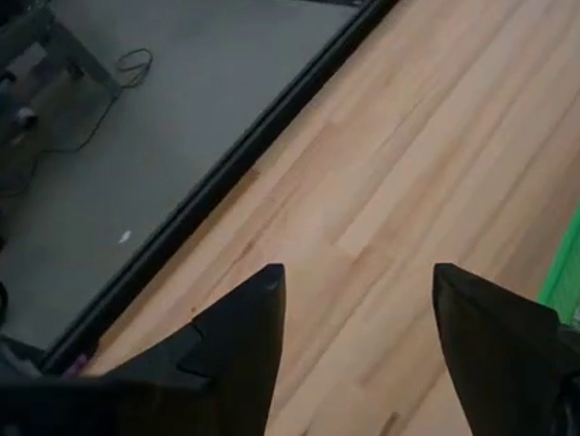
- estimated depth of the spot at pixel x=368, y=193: 36.7 cm
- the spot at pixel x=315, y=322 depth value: 32.2 cm
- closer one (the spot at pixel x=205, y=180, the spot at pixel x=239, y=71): the spot at pixel x=205, y=180
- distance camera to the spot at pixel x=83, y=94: 266.2 cm
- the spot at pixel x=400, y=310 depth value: 30.0 cm
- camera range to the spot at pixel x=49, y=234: 200.6 cm
